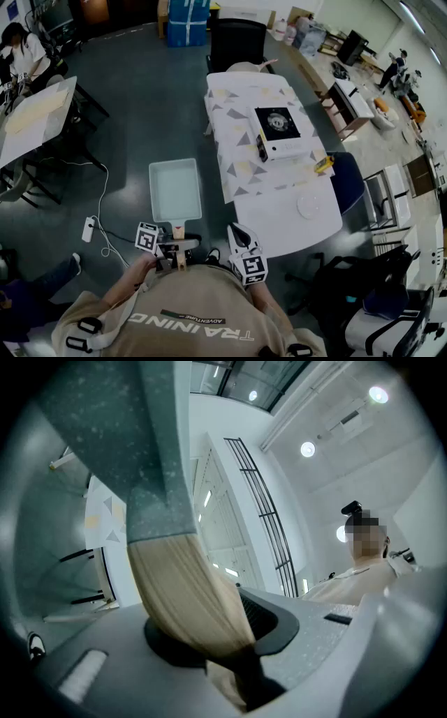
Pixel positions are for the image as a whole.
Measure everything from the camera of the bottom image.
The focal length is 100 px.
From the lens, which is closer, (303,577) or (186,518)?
(186,518)

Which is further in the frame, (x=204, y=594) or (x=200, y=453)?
(x=200, y=453)

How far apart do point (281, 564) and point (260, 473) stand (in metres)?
2.97

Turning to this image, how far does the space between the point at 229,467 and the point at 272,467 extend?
2.11 meters

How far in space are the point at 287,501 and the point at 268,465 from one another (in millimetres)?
1594

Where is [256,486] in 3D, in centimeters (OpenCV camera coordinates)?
(96.6, -153.8, 286.5)

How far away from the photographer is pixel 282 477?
357.1 centimetres

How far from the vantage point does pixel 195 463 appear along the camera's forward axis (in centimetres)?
397.9

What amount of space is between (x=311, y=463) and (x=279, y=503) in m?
2.03

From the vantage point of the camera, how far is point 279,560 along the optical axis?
2.75 metres

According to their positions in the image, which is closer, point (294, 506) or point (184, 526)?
point (184, 526)

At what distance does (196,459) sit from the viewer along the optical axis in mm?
3785

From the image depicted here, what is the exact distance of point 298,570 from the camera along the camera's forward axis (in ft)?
10.37

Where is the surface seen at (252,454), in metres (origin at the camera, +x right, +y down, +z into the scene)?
(1.047, -3.024, 3.131)

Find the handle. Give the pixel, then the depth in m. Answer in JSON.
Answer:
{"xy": [188, 591], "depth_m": 0.059}

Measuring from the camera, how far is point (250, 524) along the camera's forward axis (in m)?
2.53

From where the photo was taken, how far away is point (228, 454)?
264.9cm

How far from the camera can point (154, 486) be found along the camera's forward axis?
0.06m
